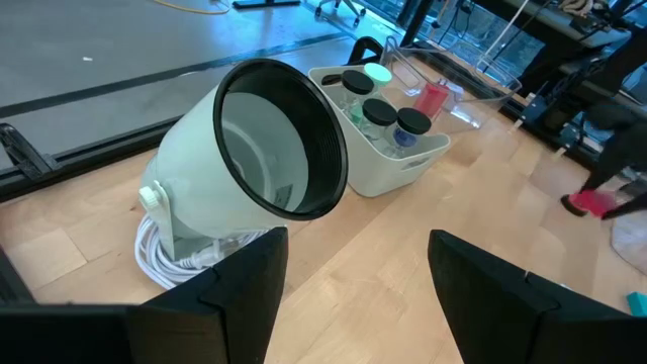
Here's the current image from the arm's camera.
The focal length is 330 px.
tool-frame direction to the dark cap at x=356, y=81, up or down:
up
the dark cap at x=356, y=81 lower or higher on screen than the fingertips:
higher
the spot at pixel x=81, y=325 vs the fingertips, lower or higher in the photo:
lower
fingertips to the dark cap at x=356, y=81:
14.3 inches
